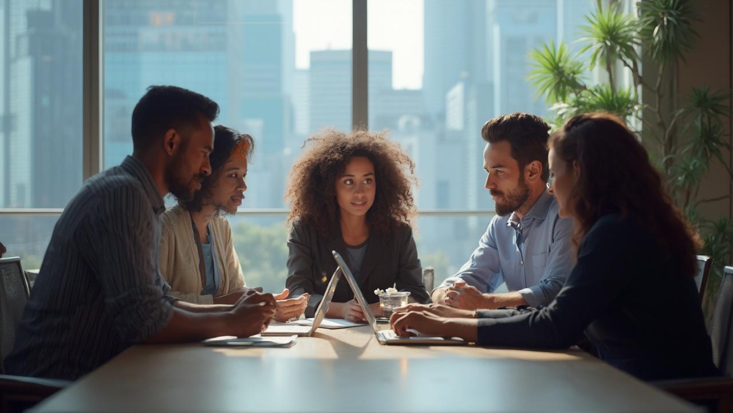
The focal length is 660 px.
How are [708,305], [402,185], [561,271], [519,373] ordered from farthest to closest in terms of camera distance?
[708,305], [402,185], [561,271], [519,373]

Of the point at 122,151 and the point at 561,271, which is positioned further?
the point at 122,151

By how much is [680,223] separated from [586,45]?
3334 mm

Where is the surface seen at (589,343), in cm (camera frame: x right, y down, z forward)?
(73, 45, 218)

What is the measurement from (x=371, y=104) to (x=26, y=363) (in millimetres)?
3332

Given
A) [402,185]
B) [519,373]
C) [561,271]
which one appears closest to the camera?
[519,373]

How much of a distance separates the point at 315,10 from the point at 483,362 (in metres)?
3.64

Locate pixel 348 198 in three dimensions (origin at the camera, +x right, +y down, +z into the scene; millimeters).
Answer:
(-81, -37, 2975)

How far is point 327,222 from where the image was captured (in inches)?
118

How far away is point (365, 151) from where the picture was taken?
10.5 feet

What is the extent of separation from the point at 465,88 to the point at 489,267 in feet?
7.39

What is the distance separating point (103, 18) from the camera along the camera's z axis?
464 centimetres

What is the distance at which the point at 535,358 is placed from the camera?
1.60 m

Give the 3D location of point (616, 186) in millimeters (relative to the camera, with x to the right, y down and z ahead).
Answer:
(667, -53, 1765)

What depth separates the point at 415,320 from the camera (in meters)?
1.85

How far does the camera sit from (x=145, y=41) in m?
4.74

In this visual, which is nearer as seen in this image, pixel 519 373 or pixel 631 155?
pixel 519 373

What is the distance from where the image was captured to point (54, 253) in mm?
1761

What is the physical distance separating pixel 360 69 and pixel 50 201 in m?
2.37

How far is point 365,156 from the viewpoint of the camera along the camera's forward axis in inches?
125

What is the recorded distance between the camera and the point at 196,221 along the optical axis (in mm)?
2805

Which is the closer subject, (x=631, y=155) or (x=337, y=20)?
(x=631, y=155)

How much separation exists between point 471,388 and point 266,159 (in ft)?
12.1
